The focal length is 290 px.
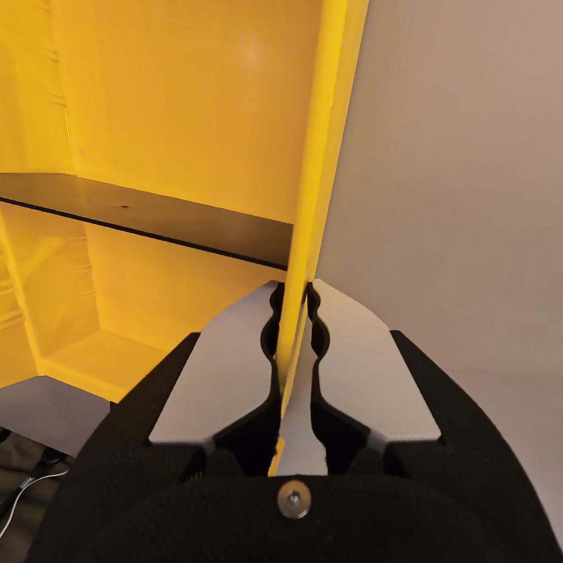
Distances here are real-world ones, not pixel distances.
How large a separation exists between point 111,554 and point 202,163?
0.181m

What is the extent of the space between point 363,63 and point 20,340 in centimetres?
27.6

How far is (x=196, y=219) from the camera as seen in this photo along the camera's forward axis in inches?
6.26

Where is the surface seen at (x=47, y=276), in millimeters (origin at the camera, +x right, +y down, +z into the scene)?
(-165, -2, 216)

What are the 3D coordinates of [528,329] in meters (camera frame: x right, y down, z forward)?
(0.140, 0.028, 0.150)

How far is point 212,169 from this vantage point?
0.182 metres

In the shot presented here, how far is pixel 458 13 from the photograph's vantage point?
125 millimetres

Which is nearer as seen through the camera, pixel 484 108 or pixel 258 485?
pixel 258 485

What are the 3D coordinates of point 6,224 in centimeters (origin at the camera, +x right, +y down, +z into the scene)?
(-16.7, -3.3, 19.0)

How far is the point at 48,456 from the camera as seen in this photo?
0.413 meters

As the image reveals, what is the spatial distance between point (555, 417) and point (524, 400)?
20 mm

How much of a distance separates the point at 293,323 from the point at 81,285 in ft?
0.681

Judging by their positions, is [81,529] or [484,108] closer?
[81,529]

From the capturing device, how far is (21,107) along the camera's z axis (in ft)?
0.606

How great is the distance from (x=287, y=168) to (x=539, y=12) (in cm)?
12.1

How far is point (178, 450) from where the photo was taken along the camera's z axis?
6.1cm

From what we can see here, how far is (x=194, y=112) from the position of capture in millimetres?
175

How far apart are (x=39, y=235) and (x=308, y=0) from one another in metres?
0.210

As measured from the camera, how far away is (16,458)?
0.422 metres

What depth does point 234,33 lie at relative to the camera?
15.5cm
